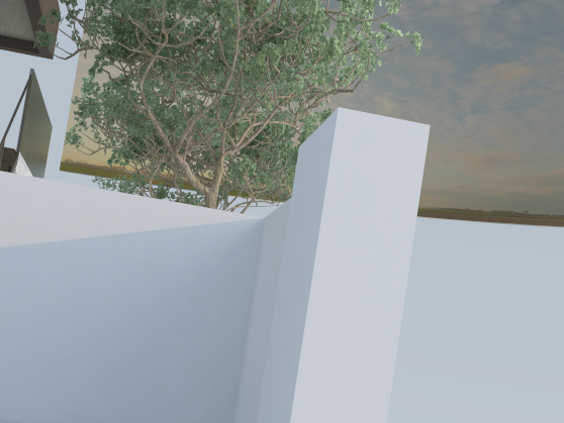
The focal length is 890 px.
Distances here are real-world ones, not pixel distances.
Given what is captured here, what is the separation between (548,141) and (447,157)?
2283 mm

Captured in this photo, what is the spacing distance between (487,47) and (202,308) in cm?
1522

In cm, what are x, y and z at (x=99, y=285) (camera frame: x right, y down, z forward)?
(-169, 68, 817)

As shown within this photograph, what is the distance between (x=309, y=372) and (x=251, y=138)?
6.76 meters

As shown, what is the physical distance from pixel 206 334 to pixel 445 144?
14.3 metres

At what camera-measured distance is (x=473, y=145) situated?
2130 cm

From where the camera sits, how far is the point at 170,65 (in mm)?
10513

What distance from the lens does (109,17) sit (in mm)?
10939

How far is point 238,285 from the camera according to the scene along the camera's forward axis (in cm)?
841

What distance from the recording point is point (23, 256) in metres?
8.08

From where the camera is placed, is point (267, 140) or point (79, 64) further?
point (79, 64)

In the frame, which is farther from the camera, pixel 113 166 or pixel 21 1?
pixel 113 166

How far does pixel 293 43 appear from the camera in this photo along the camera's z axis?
1093 centimetres

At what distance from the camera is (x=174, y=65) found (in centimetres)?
1105

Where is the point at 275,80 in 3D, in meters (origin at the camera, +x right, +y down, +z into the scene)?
(-0.08, -1.40, 9.76)

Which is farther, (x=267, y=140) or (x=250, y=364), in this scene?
(x=267, y=140)

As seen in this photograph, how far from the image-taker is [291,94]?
10376 millimetres

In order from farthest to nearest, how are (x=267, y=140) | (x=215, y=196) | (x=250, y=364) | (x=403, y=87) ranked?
(x=403, y=87), (x=267, y=140), (x=215, y=196), (x=250, y=364)

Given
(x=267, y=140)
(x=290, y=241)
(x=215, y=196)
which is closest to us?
(x=290, y=241)

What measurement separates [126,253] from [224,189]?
8780mm

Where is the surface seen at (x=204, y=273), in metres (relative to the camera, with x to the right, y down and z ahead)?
(-0.73, 0.58, 8.36)

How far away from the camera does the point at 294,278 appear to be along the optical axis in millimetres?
4888

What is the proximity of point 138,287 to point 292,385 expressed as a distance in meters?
4.06
